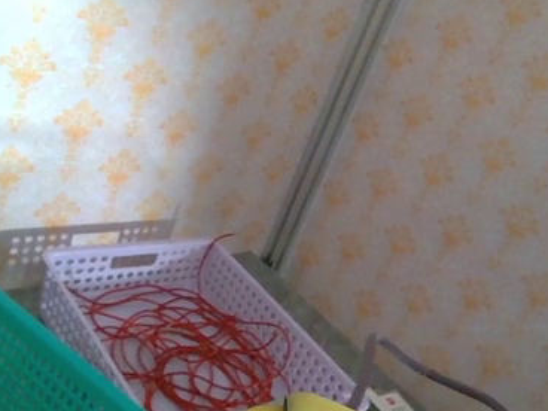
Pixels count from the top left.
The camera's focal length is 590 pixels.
Of pixel (236, 96) and pixel (81, 338), the one nearer the lens is pixel (81, 338).
Pixel (499, 94) and pixel (483, 161) are 9.2 cm apart.
Between pixel (477, 3) and pixel (113, 8), the one that lies farther from the camera is pixel (477, 3).
Pixel (453, 295) sits 84.0 cm from the camera.
